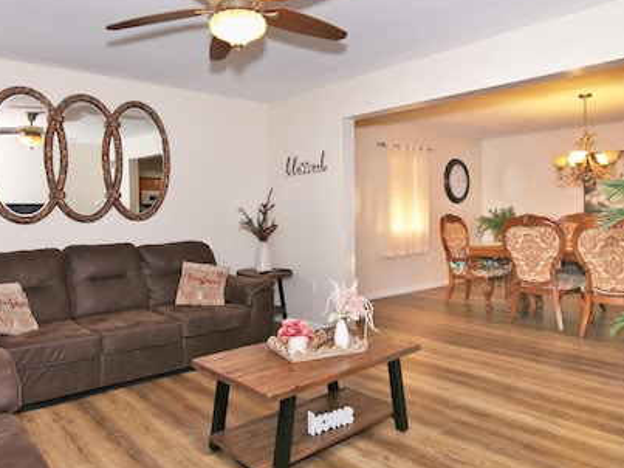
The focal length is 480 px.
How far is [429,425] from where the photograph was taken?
112 inches

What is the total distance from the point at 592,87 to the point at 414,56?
2.34 m

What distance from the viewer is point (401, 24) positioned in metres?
3.20

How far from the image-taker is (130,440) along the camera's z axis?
2605 mm

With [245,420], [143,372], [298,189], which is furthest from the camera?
[298,189]

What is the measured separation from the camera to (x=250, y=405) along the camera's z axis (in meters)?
3.09

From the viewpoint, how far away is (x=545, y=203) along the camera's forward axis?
7837 millimetres

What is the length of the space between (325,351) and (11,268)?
257 cm

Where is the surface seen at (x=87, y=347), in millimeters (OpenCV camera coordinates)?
(-1510, 758, 3173)

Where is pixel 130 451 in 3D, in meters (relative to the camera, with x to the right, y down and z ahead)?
(-0.94, 1.12, 2.49)

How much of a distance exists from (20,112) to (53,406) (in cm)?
239

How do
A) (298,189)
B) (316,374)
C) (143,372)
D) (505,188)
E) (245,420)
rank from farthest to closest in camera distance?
1. (505,188)
2. (298,189)
3. (143,372)
4. (245,420)
5. (316,374)

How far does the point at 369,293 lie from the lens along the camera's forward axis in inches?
259

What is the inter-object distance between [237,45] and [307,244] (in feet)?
10.4

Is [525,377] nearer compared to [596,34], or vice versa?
[596,34]

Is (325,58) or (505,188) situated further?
(505,188)

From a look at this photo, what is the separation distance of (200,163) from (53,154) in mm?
1454

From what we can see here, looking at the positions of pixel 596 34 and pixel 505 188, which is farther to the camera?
pixel 505 188

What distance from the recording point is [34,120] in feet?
12.8

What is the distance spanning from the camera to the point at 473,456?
8.20 feet

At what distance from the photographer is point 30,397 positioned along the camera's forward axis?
2972 millimetres

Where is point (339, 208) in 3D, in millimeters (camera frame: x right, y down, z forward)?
(269, -264, 4787)

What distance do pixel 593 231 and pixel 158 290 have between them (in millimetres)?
3944
